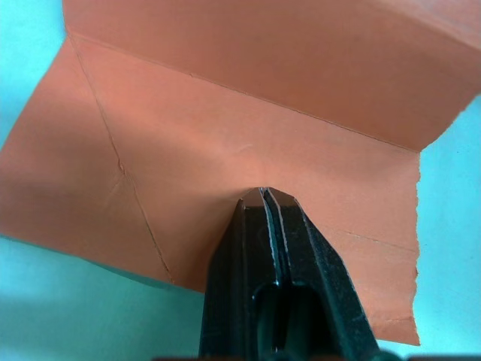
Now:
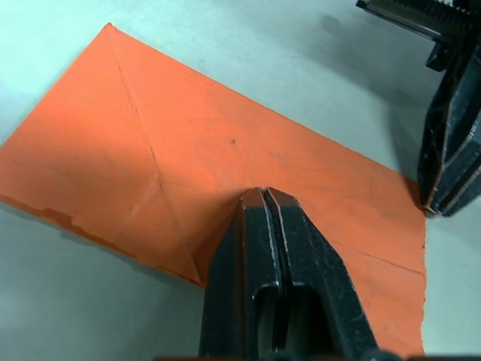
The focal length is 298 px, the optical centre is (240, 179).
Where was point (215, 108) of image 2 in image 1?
[184, 90]
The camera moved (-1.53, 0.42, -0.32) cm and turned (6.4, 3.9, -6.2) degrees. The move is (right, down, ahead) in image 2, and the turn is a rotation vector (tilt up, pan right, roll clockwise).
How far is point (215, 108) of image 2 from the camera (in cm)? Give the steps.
In image 1: (184, 90)
Lens distortion: small
Corrected for the turn = (184, 90) rotated by (-6.4, -3.9, 6.2) degrees = (173, 118)
Parallax in x = 173 - 215 = -42 px
Pixels from centre = 173 - 240 = -67 px
Depth = (focal length × move right - pixels from centre × move ahead) / parallax = (298 × (-1.53) - (-67) × (-0.32)) / (-42) = (-455.94 - 21.44) / (-42) = -477.38 / (-42) = 11.4 cm
